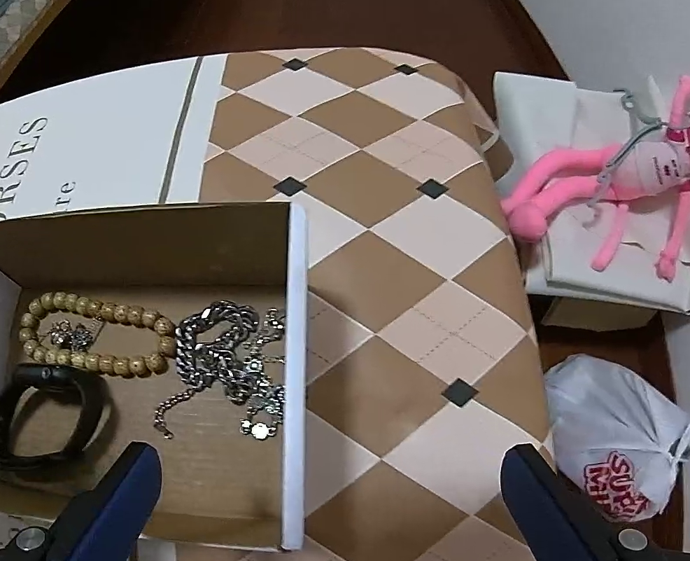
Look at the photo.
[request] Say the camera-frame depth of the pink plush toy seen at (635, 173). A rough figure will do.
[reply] About 537 millimeters.
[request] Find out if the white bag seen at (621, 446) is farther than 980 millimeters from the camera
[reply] No.
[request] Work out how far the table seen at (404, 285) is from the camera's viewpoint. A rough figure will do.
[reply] About 220 millimeters.
